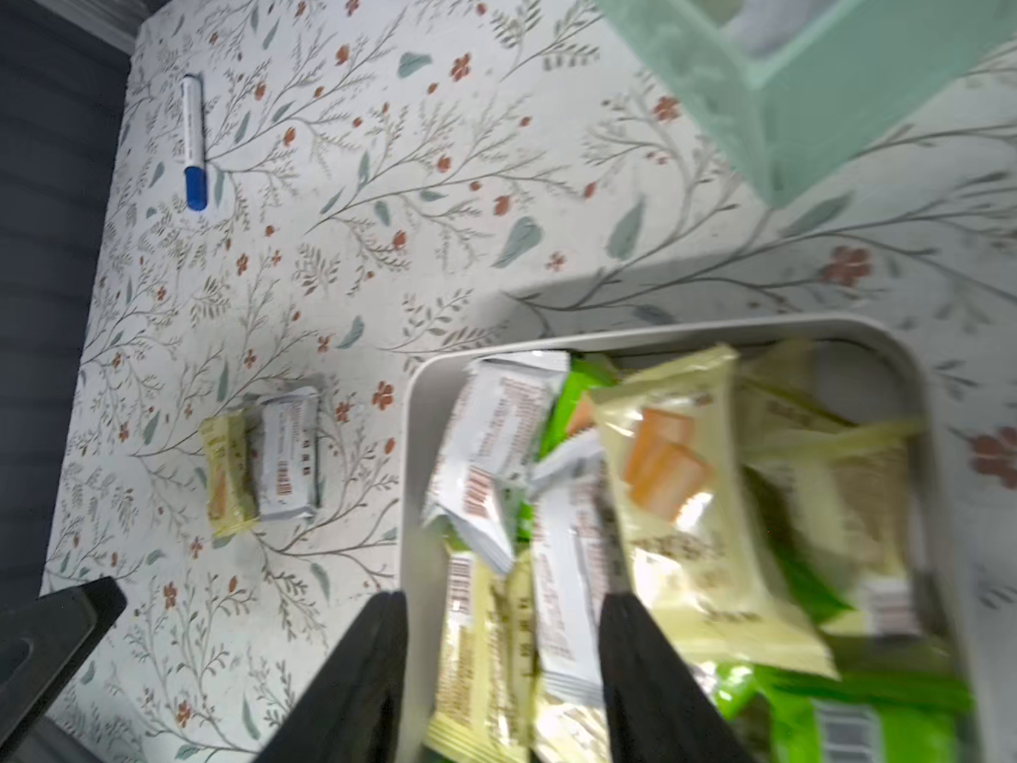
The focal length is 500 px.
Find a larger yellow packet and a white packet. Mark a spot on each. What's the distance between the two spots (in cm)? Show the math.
Larger yellow packet: at (713, 592), depth ≈ 14.4 cm
White packet: at (511, 385), depth ≈ 21.7 cm
Offset across the image ≈ 7.6 cm
Depth offset = 21.7 - 14.4 = 7.3 cm
Straight-line distance = √(offset across the image² + depth offset²) = √(7.6² + 7.3²) = 10.5 cm
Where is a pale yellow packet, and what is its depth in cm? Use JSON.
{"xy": [221, 431], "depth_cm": 35.5}
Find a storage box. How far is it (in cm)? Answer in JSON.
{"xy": [871, 382], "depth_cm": 18.2}
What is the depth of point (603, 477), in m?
0.174
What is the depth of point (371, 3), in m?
0.392
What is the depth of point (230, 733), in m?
0.330
